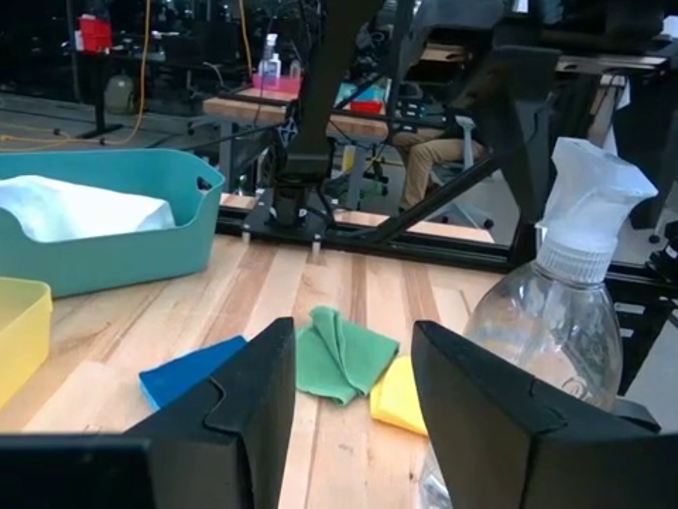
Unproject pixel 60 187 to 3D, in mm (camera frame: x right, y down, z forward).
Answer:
(-351, -84, 558)

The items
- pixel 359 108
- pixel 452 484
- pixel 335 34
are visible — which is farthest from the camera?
pixel 359 108

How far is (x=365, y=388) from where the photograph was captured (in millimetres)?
440

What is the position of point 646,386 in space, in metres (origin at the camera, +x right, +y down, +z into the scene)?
(1.506, 0.649, 2.294)

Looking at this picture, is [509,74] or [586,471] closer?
[586,471]

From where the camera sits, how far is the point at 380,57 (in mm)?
2040

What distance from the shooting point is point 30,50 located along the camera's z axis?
4.560 metres

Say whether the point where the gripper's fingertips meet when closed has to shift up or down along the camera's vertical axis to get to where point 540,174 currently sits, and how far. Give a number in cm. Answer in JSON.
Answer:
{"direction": "up", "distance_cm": 6.1}

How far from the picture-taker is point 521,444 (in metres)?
0.061

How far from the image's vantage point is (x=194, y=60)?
13.803 ft

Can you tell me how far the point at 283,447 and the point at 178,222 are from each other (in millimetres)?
652

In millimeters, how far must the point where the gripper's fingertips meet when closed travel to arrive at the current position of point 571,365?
153

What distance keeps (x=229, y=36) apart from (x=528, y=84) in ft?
14.698

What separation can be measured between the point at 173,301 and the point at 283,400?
50.7 centimetres

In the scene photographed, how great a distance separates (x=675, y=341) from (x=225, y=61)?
406.7cm

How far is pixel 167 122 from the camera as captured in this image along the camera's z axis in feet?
14.934

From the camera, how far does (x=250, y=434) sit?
0.060 meters

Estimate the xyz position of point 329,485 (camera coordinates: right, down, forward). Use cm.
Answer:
(-0.7, 17.8, 34.9)

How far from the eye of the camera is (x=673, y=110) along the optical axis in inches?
8.98

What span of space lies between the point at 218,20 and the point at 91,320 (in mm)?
4279

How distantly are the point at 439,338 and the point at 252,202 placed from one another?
2.633 ft

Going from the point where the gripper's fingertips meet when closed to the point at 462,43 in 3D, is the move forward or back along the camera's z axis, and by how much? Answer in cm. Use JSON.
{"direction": "forward", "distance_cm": 10.9}

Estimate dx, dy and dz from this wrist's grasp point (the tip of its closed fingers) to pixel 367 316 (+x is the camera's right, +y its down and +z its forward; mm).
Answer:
(31, 58, 477)

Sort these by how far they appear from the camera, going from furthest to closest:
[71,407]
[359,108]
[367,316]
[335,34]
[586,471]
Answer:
[359,108] → [367,316] → [335,34] → [71,407] → [586,471]

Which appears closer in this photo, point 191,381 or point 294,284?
point 191,381

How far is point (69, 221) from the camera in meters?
0.537

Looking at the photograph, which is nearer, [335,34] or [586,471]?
[586,471]
